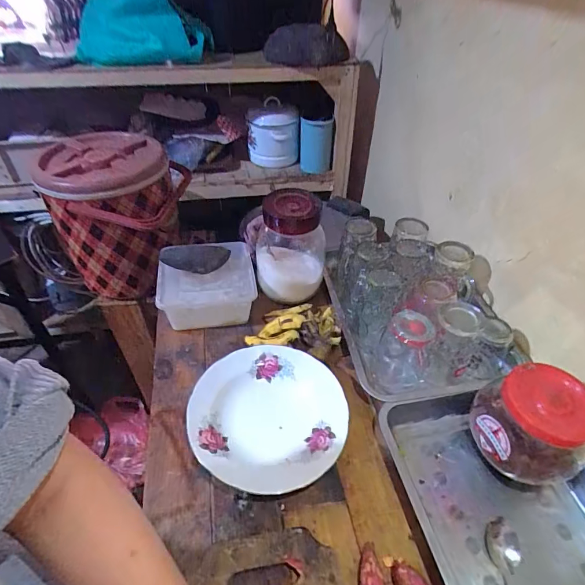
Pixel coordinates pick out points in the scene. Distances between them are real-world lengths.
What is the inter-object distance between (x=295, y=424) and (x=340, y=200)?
30.28 inches

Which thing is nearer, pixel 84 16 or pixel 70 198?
pixel 70 198

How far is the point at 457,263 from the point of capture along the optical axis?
2.217ft

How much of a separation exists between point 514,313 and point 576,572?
1.228 ft

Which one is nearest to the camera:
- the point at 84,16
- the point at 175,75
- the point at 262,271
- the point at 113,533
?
the point at 113,533

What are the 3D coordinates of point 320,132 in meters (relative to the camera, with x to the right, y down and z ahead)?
(0.094, -0.534, 1.257)

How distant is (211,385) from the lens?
567 millimetres

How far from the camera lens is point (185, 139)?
112.9 centimetres

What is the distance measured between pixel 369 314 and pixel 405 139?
953mm

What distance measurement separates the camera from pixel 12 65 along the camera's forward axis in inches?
34.90

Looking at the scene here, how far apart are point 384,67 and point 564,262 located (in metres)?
0.879

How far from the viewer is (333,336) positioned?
2.024 ft

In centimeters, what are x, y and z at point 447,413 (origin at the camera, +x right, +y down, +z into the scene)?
(24.2, 18.9, 58.6)

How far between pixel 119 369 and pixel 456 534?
1.382 metres

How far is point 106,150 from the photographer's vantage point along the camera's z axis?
0.809 m

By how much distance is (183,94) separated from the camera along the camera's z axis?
125.7 cm

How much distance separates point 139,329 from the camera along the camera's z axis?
101.3 cm

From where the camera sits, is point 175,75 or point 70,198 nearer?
point 70,198

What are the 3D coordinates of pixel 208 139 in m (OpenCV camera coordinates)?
(-0.256, -0.465, 1.138)

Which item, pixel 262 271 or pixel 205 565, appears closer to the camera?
pixel 205 565

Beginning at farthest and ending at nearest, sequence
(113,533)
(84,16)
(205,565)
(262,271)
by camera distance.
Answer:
(84,16), (262,271), (205,565), (113,533)

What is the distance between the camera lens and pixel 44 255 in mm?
1229

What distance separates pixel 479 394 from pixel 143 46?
1067 millimetres
